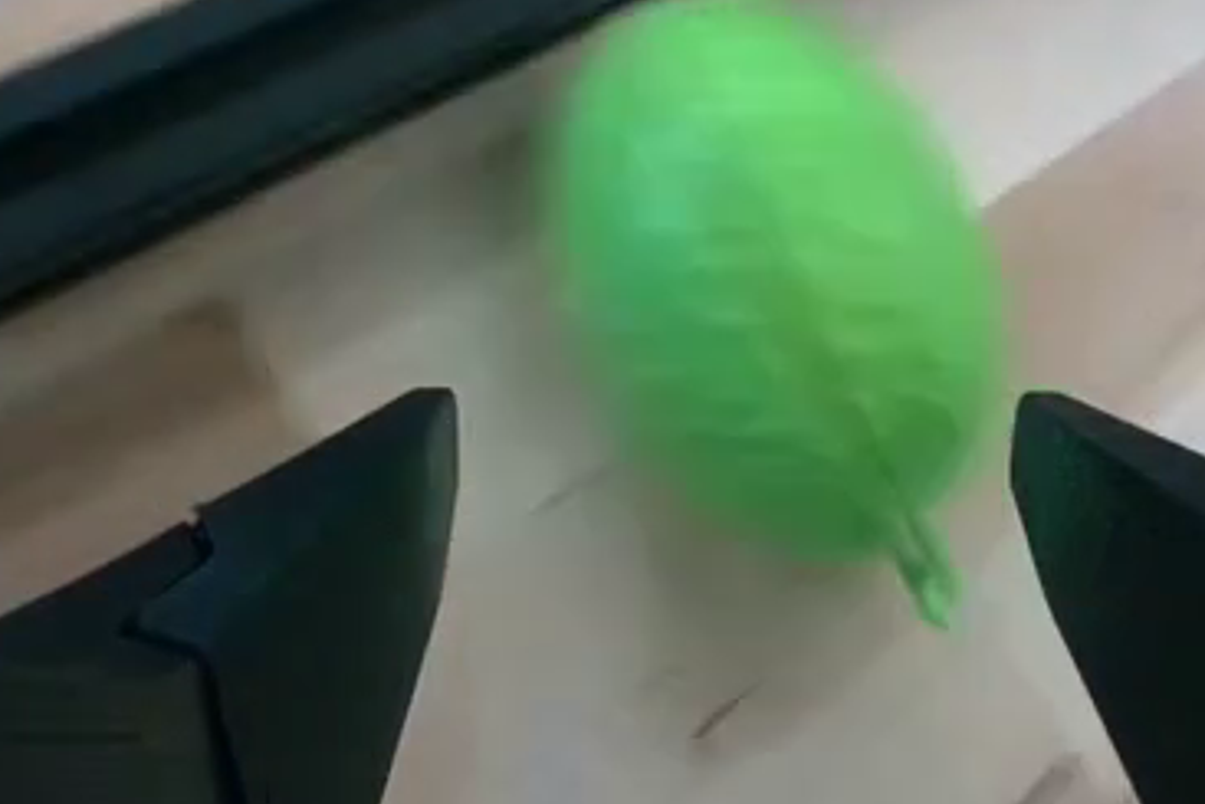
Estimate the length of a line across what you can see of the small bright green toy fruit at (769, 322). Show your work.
True size: about 5.3 cm
Edge pixels: (686, 494), (888, 82)
Apparent size = sqrt((888 - 686)^2 + (494 - 82)^2) = 459 px
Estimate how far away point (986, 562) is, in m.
0.16
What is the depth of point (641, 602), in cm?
14.0
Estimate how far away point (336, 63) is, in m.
0.13
